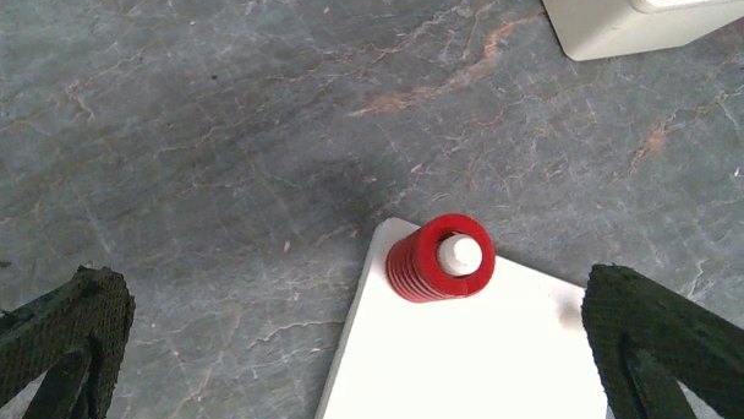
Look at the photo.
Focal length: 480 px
the white bin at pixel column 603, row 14 offset from fingertips ... Right by 12.9 centimeters; up by 2.6 centimeters; forward by 19.1 centimeters.
